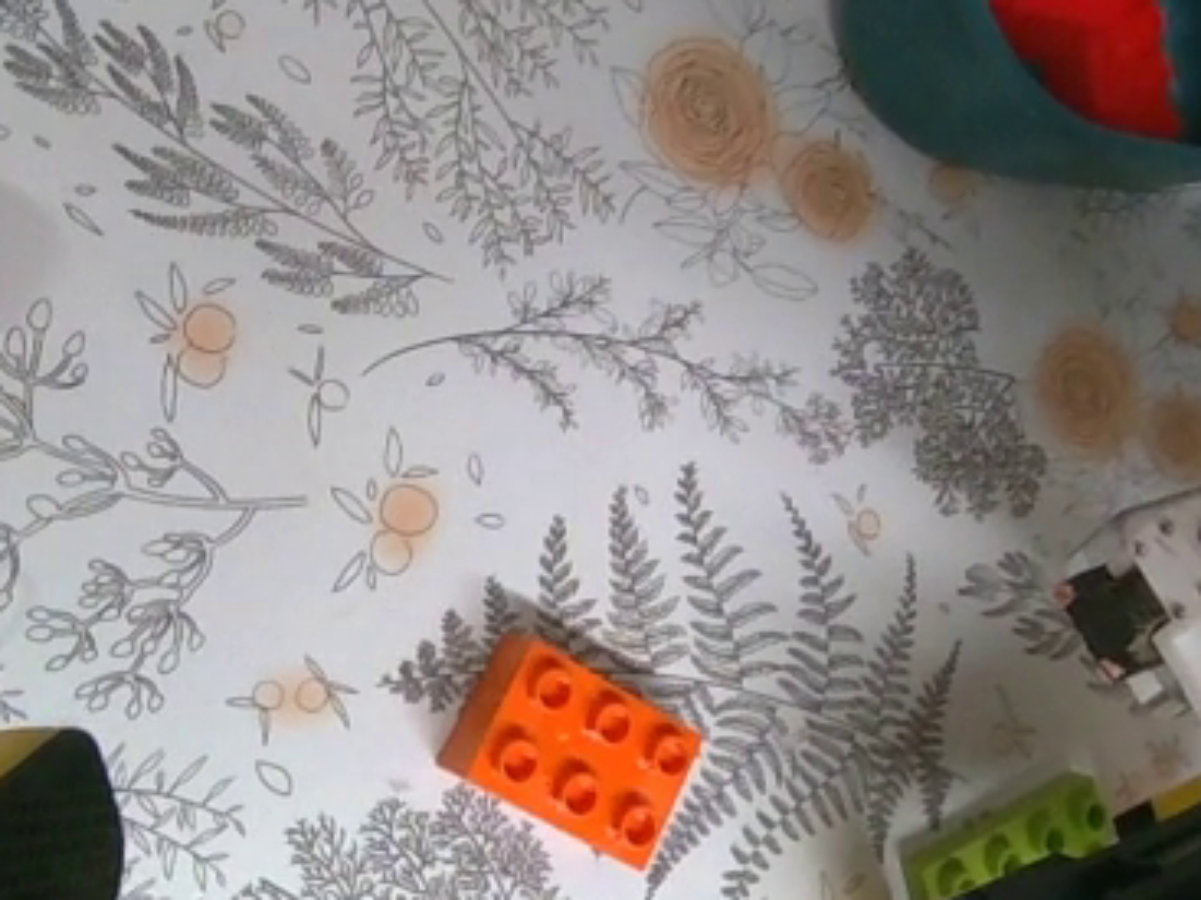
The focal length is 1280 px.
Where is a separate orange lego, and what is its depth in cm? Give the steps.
Position in the image: (574, 751)
Edges: (471, 695), (675, 801)
Span in the image = √((675 - 471)² + (801 - 695)²) = 230 px
Physical span ≈ 5.1 cm
Depth = focal length × physical span / span in the image = 1280 × 5.1 / 230 = 28.4 cm
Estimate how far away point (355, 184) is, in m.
0.287
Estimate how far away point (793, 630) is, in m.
0.324
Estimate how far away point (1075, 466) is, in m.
0.377
